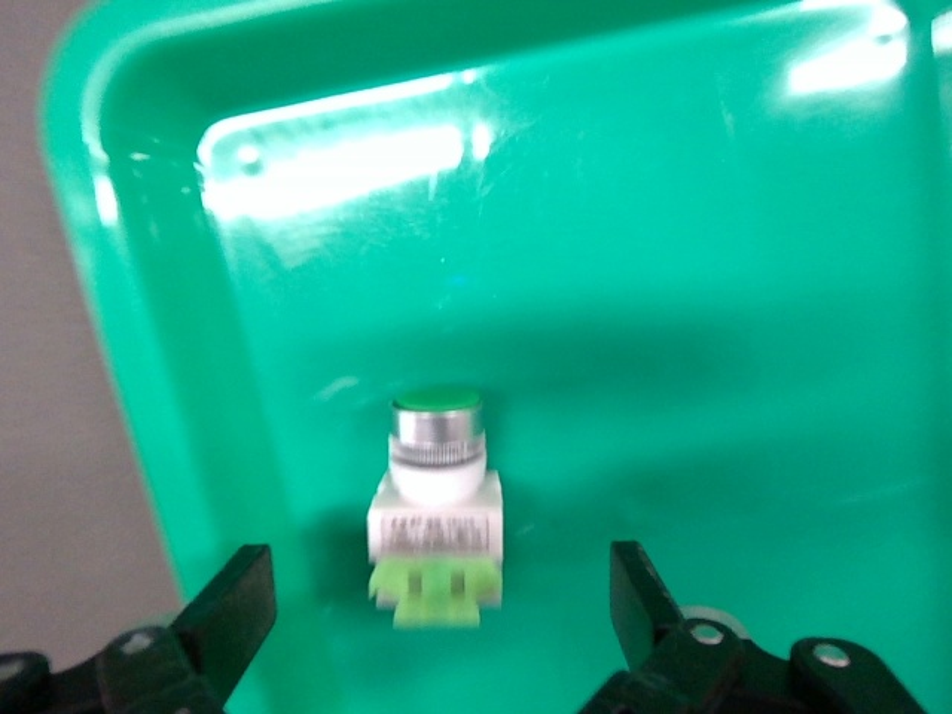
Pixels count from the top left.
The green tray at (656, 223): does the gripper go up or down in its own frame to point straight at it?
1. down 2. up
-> 2
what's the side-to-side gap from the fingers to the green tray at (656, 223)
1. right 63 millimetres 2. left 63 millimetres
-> 1
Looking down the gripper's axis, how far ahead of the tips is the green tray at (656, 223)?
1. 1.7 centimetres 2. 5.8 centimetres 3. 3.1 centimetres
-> 1
